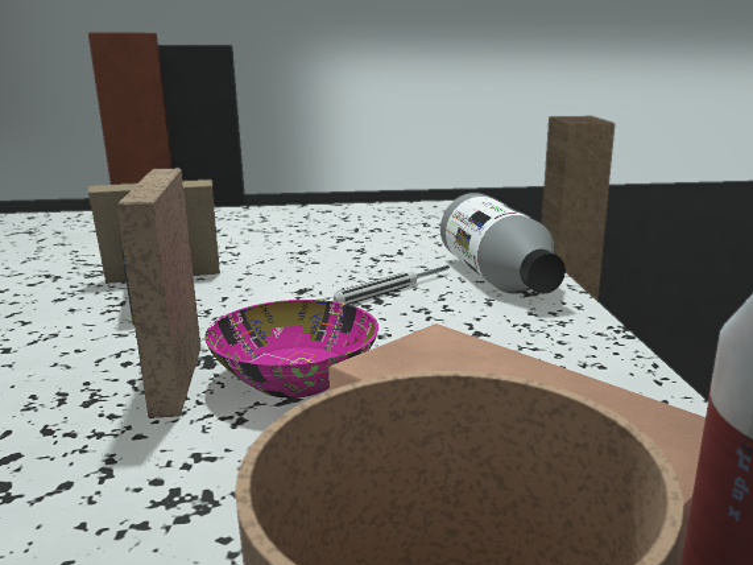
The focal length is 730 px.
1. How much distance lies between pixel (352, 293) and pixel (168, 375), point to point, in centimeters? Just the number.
19
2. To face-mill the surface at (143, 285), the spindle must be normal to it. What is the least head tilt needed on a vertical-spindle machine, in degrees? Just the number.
90
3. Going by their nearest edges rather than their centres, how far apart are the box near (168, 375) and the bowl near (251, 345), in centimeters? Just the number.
1
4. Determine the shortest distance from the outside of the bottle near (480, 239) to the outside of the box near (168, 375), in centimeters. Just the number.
21
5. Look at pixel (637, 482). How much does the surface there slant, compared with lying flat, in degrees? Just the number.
89
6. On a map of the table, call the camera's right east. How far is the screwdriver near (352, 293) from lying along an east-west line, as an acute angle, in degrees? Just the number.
40
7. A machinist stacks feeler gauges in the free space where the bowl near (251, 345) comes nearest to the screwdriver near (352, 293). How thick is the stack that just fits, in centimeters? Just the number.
7
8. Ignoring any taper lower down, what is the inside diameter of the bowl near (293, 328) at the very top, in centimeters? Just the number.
9
